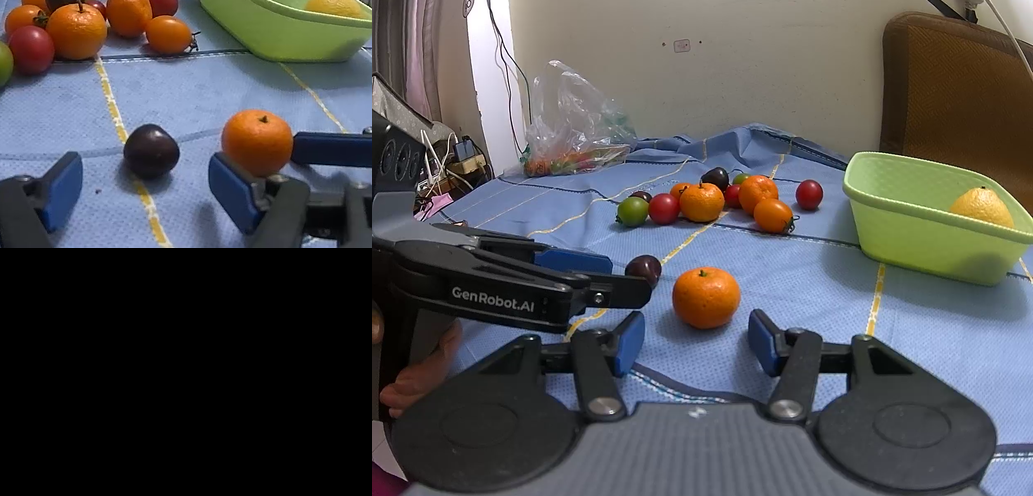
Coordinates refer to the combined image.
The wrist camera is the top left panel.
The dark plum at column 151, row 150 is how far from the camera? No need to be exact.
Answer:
16 centimetres
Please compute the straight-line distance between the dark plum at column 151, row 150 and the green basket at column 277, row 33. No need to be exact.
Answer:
17 centimetres
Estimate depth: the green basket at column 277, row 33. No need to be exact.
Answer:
28 centimetres
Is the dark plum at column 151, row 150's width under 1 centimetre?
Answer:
no
